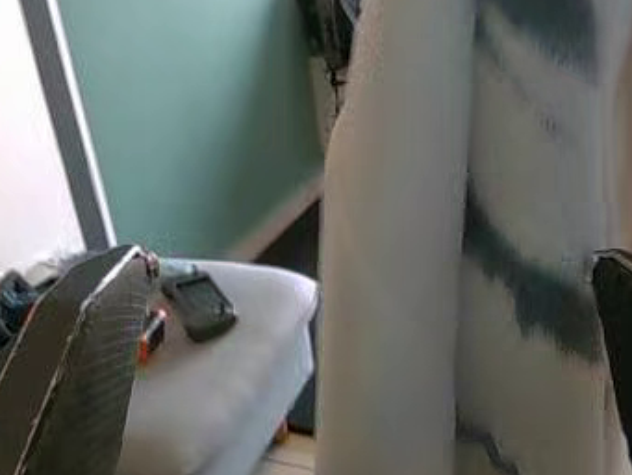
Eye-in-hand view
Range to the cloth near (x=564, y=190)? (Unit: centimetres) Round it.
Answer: The cloth near (x=564, y=190) sits about 11 cm away.
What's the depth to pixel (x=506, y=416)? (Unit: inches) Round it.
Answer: Its depth is about 4 in.
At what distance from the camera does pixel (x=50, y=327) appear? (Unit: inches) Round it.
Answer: The depth is 3 in.
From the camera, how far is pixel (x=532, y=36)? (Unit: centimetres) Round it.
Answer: About 10 cm from the camera.
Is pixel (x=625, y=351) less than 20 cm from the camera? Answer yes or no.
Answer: yes
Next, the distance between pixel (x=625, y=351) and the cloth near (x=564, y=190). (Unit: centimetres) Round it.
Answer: About 3 cm apart.
